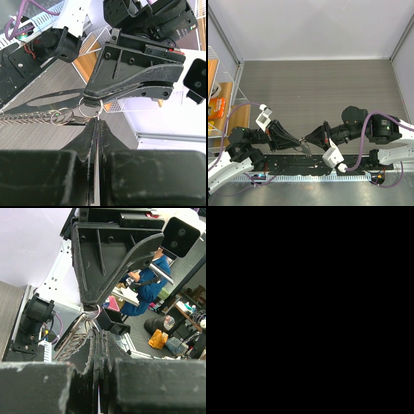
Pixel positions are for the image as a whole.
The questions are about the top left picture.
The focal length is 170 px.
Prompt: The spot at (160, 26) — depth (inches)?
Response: 10.1 inches

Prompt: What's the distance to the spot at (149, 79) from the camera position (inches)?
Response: 7.8 inches

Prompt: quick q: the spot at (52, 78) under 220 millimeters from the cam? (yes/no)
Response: No

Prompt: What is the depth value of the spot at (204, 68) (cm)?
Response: 20.9 centimeters

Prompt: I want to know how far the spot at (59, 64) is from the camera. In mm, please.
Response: 571 millimeters

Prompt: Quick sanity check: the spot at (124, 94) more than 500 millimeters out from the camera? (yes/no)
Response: No

